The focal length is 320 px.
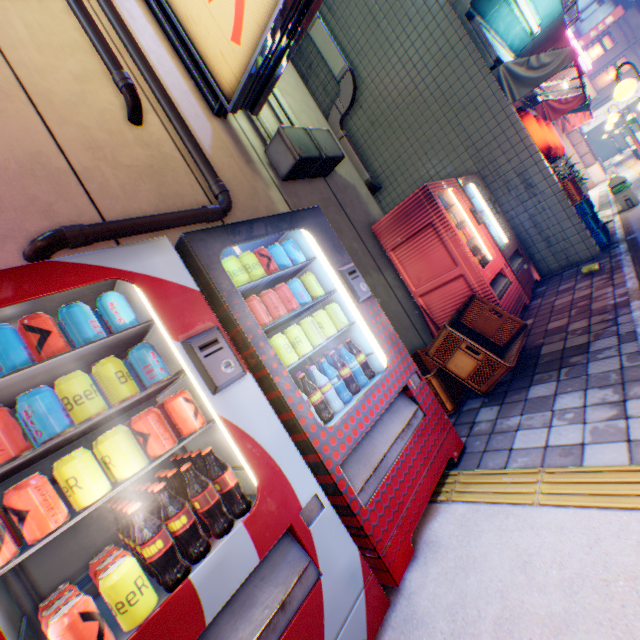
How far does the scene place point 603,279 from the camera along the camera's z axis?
3893mm

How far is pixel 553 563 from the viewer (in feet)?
4.34

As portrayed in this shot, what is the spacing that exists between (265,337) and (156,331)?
51cm

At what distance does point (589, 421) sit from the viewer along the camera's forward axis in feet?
6.38

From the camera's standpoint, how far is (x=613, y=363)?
2322 millimetres

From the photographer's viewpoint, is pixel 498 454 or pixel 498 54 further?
pixel 498 54

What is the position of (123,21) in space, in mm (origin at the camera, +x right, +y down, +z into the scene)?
(-1741, -2645, 2836)

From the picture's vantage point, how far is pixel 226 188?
2.84 meters

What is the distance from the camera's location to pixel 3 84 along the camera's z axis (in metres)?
2.23

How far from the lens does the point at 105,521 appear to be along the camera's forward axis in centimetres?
157

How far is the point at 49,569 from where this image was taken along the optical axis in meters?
1.41

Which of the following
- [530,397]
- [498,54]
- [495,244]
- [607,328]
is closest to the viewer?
[530,397]

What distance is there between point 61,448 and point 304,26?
347cm

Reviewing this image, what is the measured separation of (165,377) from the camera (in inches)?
56.2

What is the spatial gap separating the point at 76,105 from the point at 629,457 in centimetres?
426

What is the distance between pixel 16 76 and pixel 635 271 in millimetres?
5920

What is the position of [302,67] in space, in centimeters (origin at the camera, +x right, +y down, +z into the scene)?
(-36, -520, 659)

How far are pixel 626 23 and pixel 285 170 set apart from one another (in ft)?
168

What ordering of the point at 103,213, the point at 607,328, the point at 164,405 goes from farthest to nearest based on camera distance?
the point at 607,328
the point at 103,213
the point at 164,405

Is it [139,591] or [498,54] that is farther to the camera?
[498,54]

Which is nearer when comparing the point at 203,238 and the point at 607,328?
the point at 203,238

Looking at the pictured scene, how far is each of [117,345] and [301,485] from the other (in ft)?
3.50

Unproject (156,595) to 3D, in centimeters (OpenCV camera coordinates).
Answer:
(-57, 95, 111)
